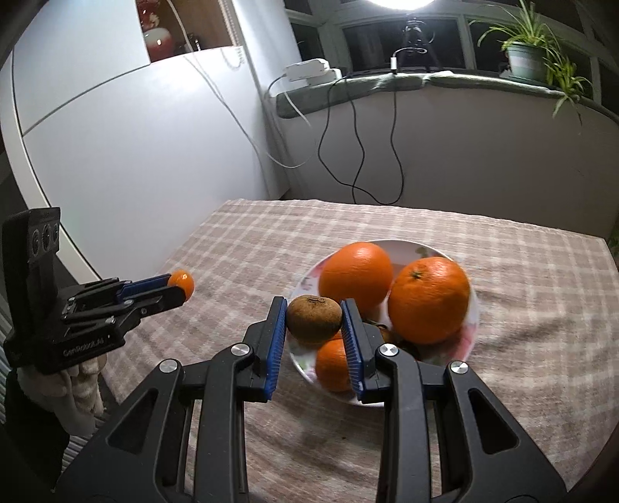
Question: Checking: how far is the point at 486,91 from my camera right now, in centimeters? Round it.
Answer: 34cm

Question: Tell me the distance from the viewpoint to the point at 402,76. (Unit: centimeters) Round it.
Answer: 42cm

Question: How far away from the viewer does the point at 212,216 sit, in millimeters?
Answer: 510mm

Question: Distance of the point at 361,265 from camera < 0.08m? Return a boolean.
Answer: false

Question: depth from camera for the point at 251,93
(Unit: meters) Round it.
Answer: 0.59m

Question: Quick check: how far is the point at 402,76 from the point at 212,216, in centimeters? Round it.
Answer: 55cm

